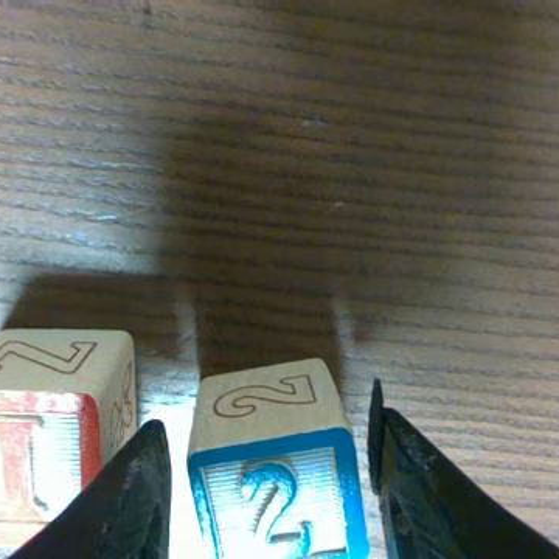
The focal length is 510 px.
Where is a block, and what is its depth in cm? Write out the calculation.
Pixel: (274, 468)
Edge pixels: (189, 479), (354, 456)
Apparent size = sqrt((354 - 189)^2 + (479 - 456)^2) = 167 px
Physical size: about 2.9 cm
Distance from the camera = focal length * physical size / apparent size = 510 * 2.9 / 167 = 8.9 cm
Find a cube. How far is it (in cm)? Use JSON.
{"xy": [28, 412], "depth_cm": 8.3}
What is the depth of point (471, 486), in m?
0.07
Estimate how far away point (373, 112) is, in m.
0.10
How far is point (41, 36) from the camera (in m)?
0.10
